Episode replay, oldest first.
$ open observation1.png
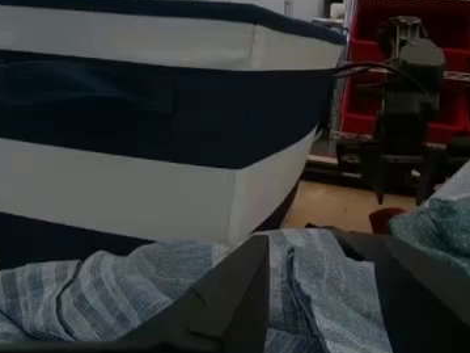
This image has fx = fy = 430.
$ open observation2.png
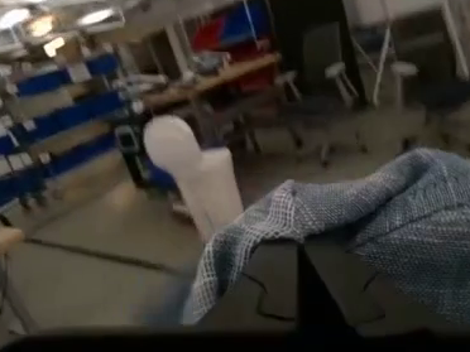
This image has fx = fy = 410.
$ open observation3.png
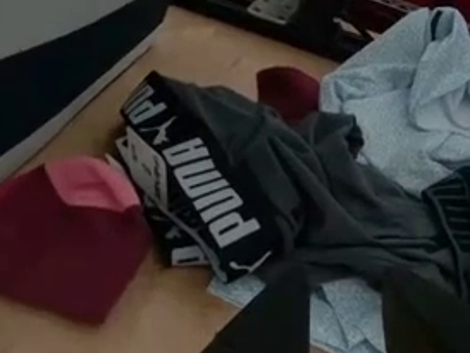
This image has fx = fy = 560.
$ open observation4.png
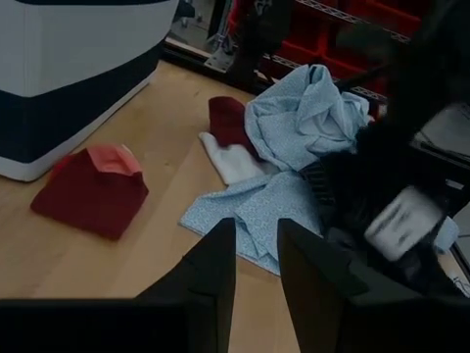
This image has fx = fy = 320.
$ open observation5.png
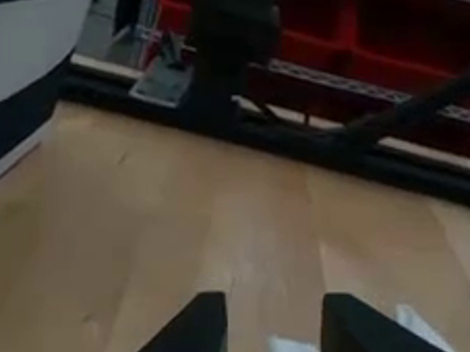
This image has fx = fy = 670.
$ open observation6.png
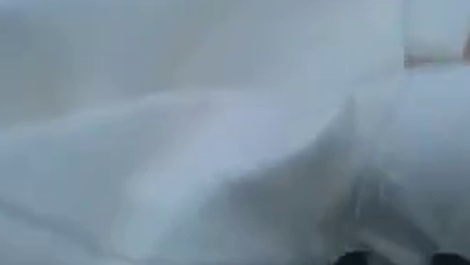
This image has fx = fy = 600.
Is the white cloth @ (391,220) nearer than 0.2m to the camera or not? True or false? True
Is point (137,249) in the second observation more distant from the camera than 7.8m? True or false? False
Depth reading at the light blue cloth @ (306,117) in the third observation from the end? It's about 0.447m away.
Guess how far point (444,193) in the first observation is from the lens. Around 0.487m.
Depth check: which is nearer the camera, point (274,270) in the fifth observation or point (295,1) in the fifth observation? Point (274,270) in the fifth observation sits closer.
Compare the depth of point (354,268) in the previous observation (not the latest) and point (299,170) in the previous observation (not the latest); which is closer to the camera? I'd say point (354,268) in the previous observation (not the latest).
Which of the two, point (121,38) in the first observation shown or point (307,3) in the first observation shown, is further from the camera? Point (307,3) in the first observation shown, it's more distant.
